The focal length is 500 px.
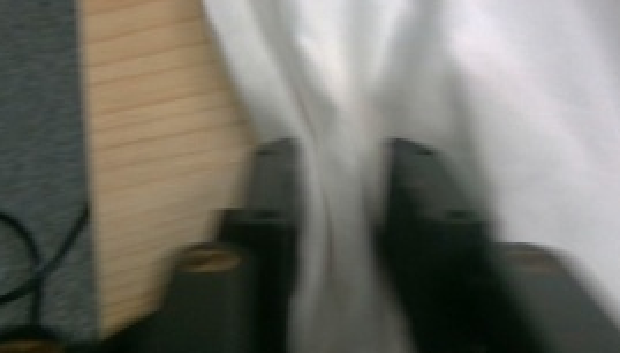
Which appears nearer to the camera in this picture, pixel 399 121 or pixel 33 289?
pixel 399 121

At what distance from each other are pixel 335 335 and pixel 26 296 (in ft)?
2.53

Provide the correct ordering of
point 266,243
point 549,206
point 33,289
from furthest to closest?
point 33,289
point 549,206
point 266,243

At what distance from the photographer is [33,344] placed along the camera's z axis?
2.35 inches

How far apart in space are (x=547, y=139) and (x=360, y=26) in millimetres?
51

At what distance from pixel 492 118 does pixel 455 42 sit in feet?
0.07

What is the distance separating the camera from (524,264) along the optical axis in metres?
0.07

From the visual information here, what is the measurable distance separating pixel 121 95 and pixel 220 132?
0.04 m

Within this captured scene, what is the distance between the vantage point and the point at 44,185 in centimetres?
78.7

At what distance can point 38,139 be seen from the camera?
0.81 metres

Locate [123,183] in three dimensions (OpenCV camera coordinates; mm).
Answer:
(-48, 2, 127)

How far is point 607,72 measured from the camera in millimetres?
124

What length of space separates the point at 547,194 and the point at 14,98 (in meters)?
0.93

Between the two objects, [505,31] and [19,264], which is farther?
[19,264]

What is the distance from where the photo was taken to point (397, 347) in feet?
0.33

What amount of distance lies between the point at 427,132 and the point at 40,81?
90.1 centimetres

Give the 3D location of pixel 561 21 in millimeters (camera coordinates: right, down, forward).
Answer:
(65, -40, 130)

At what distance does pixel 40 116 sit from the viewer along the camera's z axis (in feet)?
2.72

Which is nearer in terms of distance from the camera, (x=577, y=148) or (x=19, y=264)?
(x=577, y=148)

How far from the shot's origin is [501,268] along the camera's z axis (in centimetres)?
7.1

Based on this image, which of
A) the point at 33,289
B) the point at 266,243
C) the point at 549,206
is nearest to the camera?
the point at 266,243

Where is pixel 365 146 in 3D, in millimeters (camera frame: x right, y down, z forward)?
(12, -7, 114)

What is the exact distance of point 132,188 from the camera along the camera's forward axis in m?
0.13
